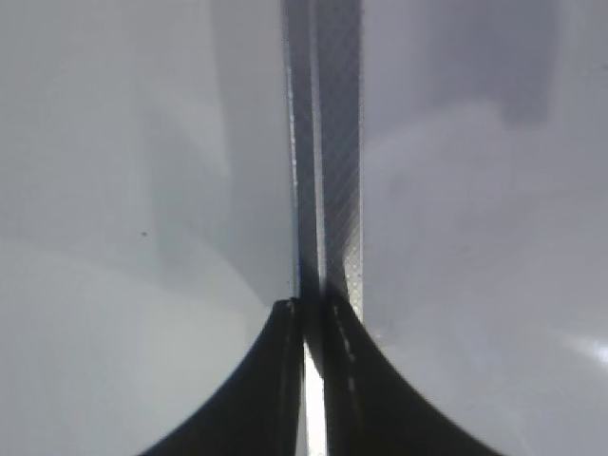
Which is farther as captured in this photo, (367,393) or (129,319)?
(129,319)

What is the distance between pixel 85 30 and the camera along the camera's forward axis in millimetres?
102

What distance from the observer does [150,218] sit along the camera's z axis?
4.60 inches

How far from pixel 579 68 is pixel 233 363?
116 millimetres

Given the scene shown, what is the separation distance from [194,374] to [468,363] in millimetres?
79

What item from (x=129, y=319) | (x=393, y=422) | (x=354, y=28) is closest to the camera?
(x=393, y=422)

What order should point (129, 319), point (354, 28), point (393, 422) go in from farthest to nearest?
1. point (129, 319)
2. point (354, 28)
3. point (393, 422)

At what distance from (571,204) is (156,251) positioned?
107mm

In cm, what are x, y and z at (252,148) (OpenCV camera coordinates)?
(-1.2, -1.5, 11.1)

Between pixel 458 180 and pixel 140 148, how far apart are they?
0.078 metres

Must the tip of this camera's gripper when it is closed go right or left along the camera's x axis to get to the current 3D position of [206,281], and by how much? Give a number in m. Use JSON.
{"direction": "left", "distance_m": 0.028}

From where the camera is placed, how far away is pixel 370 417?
0.229 feet

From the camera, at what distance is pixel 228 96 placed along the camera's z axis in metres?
0.107

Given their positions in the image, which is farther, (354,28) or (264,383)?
(354,28)

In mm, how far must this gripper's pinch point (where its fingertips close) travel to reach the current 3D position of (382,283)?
25

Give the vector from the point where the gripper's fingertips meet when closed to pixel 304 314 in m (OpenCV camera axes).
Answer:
(-0.003, -0.008, 0.005)

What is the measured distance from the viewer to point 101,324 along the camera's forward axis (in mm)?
125

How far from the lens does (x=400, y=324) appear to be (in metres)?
0.130

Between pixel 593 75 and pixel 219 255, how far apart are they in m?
0.100

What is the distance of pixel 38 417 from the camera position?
134 millimetres

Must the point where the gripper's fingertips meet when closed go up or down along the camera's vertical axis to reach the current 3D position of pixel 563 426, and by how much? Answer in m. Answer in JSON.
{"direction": "down", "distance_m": 0.031}

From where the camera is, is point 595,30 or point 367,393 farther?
point 595,30

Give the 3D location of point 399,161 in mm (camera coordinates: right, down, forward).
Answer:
(23, -13, 114)

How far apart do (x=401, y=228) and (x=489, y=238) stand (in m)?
0.024

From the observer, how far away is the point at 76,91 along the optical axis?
0.106 meters

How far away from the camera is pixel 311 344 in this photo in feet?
0.419

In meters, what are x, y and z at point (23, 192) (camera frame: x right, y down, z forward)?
(-0.067, -0.005, 0.113)
